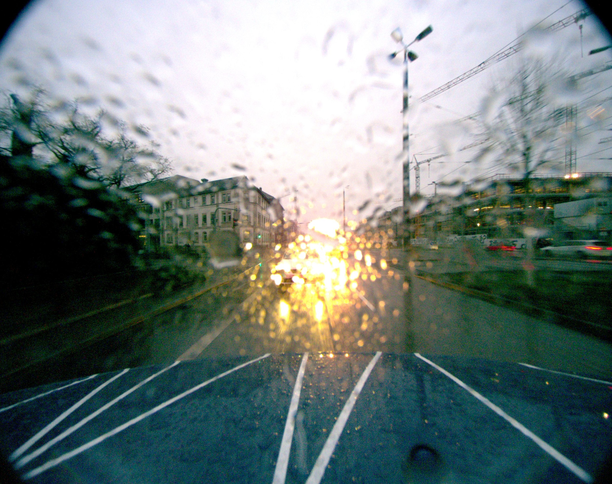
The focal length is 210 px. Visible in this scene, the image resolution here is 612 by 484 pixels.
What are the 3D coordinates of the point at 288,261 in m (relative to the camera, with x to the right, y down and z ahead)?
(-0.66, 0.61, 7.39)

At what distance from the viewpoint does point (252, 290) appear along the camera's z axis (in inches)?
321

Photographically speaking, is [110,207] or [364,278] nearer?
[110,207]

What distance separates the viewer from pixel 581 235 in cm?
3782

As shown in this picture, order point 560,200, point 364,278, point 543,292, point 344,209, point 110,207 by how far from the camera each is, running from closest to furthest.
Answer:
point 110,207, point 543,292, point 364,278, point 344,209, point 560,200

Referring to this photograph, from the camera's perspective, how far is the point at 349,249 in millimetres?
38517

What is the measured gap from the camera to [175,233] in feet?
160

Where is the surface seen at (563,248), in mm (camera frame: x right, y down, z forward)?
(23766, 418, 19916)

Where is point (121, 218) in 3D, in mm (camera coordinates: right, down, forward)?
(-5398, -746, 6236)

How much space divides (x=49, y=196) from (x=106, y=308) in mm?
2924

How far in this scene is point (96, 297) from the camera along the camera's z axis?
182 inches

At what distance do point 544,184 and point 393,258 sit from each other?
6481 cm

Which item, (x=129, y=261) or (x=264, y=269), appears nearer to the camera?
(x=129, y=261)

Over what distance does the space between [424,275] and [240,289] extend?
803 centimetres

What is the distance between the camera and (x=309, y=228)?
24.7ft

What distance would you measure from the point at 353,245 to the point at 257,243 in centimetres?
1868

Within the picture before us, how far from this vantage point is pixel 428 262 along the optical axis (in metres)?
14.4

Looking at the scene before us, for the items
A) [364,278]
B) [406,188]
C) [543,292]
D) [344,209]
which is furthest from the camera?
[344,209]

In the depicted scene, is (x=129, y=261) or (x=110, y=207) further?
(x=129, y=261)

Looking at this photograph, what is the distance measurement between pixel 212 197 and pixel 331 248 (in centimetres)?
3250

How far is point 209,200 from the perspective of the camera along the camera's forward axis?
44.0m

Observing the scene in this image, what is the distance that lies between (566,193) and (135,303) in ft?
265

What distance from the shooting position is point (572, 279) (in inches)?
315
